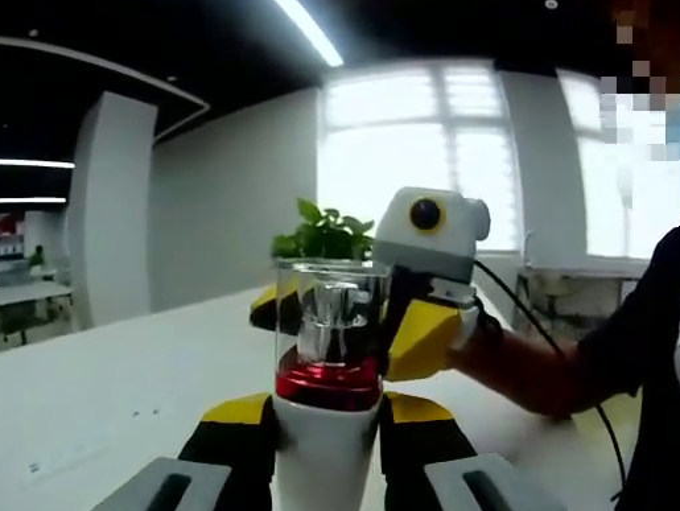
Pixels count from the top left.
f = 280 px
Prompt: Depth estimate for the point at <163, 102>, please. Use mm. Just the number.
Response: 2304

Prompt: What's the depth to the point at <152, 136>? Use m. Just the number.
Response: 2.206

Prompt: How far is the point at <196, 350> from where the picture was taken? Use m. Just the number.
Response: 0.572

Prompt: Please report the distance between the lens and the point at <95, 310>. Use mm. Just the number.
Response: 1701

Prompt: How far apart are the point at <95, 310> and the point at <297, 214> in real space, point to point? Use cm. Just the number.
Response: 209.3

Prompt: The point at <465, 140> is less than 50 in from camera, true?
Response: No

